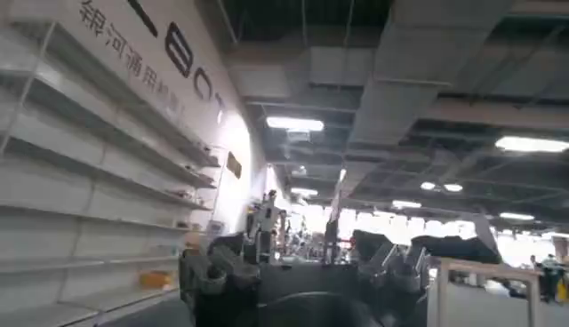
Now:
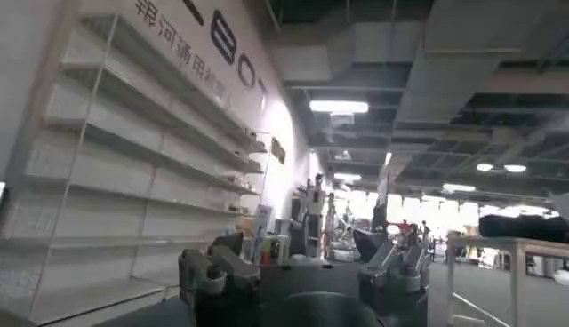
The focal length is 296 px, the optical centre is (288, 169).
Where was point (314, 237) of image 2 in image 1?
[266, 253]
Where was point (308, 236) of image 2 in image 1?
[260, 252]
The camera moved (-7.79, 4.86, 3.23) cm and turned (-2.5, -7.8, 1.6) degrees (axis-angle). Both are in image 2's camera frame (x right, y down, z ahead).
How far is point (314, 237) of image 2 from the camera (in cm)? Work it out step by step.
Same point in image 1: (266, 253)
Lens distortion: small
Corrected for the turn = (266, 253) rotated by (2.5, 7.8, -1.6) degrees = (309, 239)
Disparity in x = 309 − 314 = -5 px, too small to triangulate
Depth by eye ≈ 454.6 cm
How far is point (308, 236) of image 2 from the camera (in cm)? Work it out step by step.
Same point in image 1: (260, 252)
Lens distortion: small
Corrected for the turn = (260, 252) rotated by (2.5, 7.8, -1.6) degrees = (303, 238)
Disparity in x = 303 − 308 = -5 px, too small to triangulate
Depth by eye ≈ 453.9 cm
